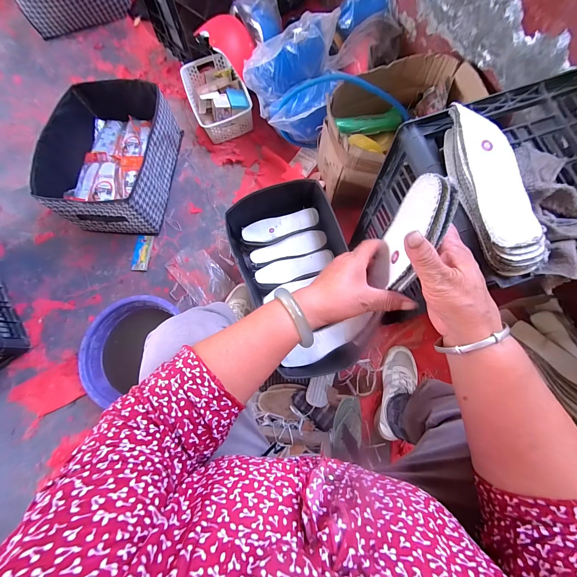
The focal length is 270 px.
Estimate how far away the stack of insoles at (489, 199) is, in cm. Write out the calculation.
Edges: (454, 102), (531, 272)
Actual span ≈ 24.0 cm
Span in pixels = √((531 - 454)² + (272 - 102)²) = 187 px
Distance = focal length × actual span / span in pixels = 270 × 24.0 / 187 = 34.7 cm
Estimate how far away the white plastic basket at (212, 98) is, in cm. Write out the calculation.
Edges: (203, 57), (235, 138)
Actual span ≈ 31.6 cm
Span in pixels = √((235 - 203)² + (138 - 57)²) = 87 px
Distance = focal length × actual span / span in pixels = 270 × 31.6 / 87 = 98.1 cm
